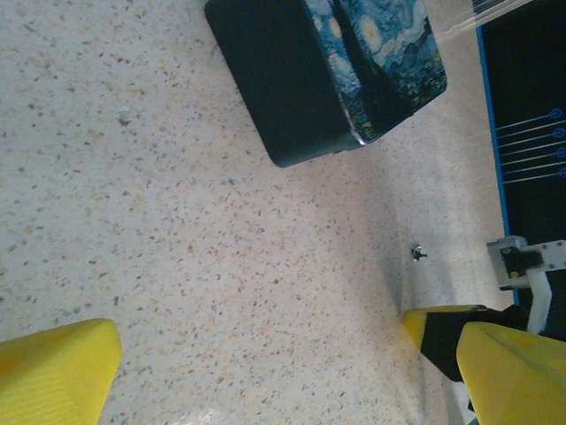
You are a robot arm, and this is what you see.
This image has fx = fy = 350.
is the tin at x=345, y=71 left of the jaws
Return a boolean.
False
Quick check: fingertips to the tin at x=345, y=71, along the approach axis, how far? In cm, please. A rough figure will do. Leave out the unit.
14
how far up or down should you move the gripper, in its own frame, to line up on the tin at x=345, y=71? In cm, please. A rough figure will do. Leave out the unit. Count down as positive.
-6
